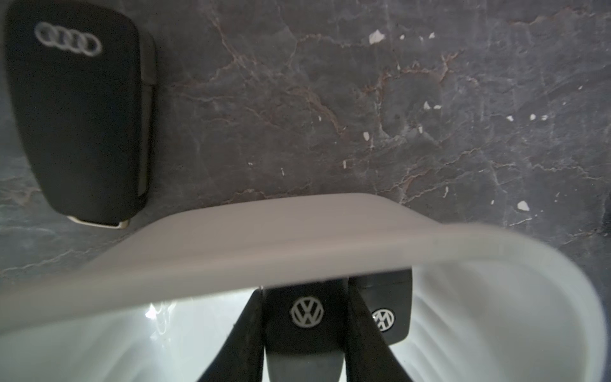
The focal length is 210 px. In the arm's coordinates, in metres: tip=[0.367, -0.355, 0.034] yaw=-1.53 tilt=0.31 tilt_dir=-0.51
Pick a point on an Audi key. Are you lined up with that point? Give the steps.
Audi key: pixel (76, 116)
Spot straight below the gripper: (305, 303)
Gap right in the picture ≈ -0.074 m
Gap up in the picture ≈ 0.075 m
Picture right, in the arm's axes = (cos(yaw), sin(yaw)) = (cos(-1.53), sin(-1.53)) = (0.041, -0.999)
Picture up, in the arm's axes = (-sin(yaw), cos(yaw)) = (0.999, 0.041)
Move = gap right × picture right + gap up × picture up = -0.074 × (0.041, -0.999) + 0.075 × (0.999, 0.041) = (0.072, 0.077) m
New position = tip + move = (0.367, -0.355) + (0.072, 0.077) = (0.439, -0.278) m
Length of the move = √(0.072² + 0.077²) = 0.105 m
Lined up (within 0.02 m)? 0.105 ≥ 0.02, so no
